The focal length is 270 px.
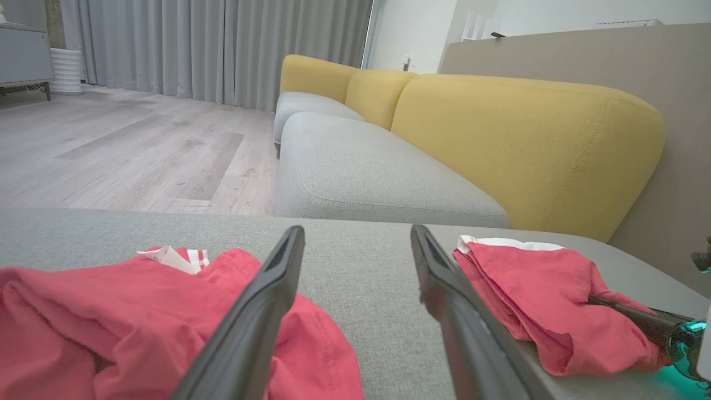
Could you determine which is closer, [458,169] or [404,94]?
[458,169]

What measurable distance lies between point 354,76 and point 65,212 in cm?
246.8

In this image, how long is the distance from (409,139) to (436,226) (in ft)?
3.358

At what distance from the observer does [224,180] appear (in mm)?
1281

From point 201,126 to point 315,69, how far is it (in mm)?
1132

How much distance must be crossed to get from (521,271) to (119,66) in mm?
3969

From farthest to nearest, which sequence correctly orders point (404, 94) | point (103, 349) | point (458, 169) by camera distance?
point (404, 94)
point (458, 169)
point (103, 349)

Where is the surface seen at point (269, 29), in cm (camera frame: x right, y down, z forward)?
(-95.1, -202.9, 294.8)

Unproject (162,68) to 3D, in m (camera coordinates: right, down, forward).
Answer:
(-2.091, -1.565, 2.851)

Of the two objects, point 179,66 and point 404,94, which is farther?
point 179,66

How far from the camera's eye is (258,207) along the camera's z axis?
44.04 inches

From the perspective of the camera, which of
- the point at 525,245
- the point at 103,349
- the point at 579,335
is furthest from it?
the point at 525,245

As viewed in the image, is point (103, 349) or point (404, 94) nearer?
point (103, 349)

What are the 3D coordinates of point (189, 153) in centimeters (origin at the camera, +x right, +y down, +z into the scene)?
(-93.2, -33.1, 150.7)

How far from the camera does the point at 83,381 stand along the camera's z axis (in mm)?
95

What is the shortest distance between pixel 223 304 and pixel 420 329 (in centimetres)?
14.6

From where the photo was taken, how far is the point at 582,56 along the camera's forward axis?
89.2cm

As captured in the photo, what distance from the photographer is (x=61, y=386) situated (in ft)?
0.293

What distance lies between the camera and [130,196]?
3.261 feet

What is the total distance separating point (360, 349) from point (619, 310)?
0.824ft

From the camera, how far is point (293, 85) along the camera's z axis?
2.548m

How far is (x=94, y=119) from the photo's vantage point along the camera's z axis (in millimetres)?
1719

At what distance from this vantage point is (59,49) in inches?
77.70
